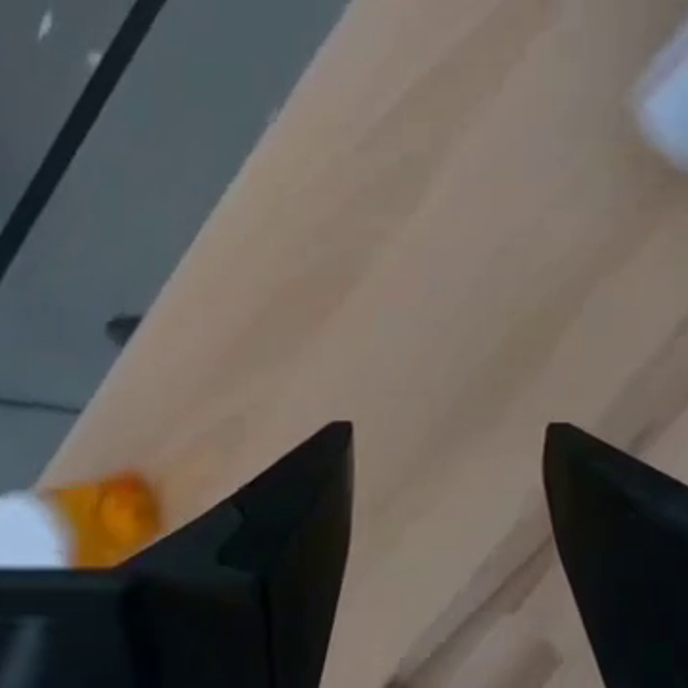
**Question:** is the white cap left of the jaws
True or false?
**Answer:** True

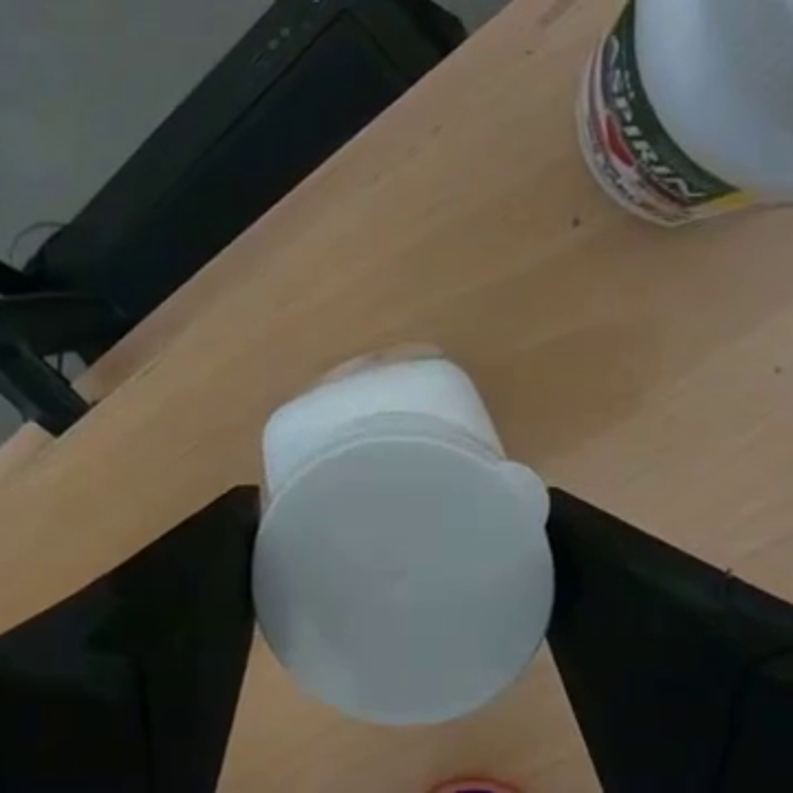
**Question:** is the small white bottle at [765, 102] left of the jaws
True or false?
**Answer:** False

